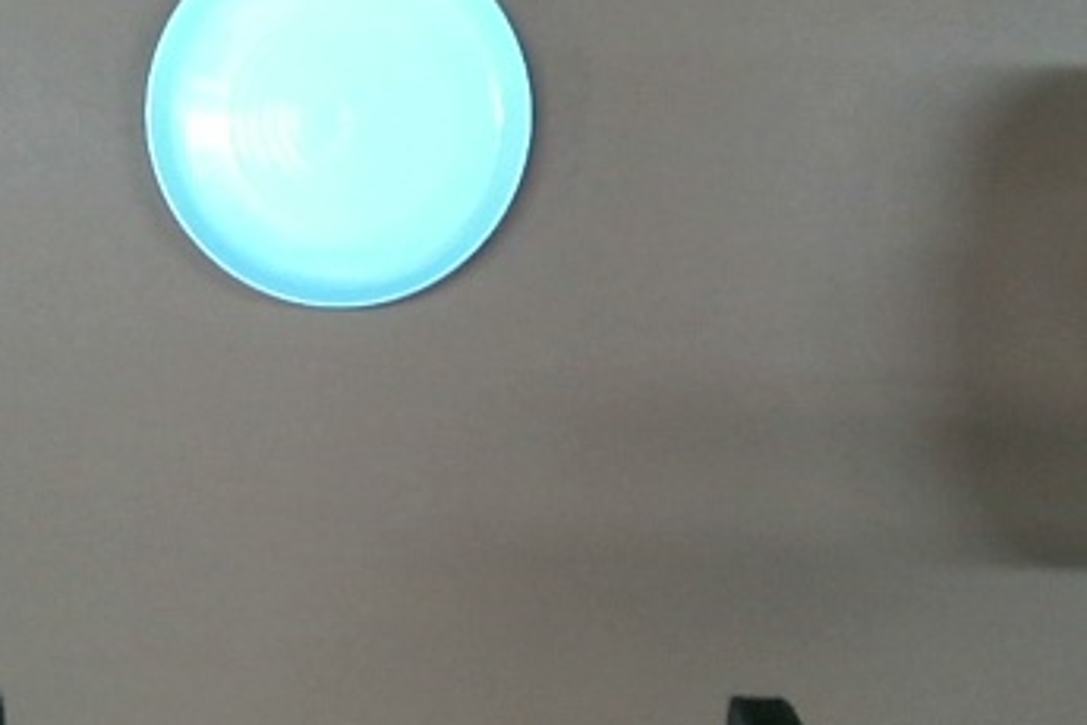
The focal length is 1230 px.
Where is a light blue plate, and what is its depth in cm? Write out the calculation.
Position in the image: (338, 118)
Opposite edges: (146, 115), (534, 115)
Span in pixels = 534 - 146 = 388 px
True span: about 18.7 cm
Depth = focal length * true span / span in pixels = 1230 * 18.7 / 388 = 59.3 cm
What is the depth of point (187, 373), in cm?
61.1
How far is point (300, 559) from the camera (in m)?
0.619
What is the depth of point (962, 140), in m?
0.618
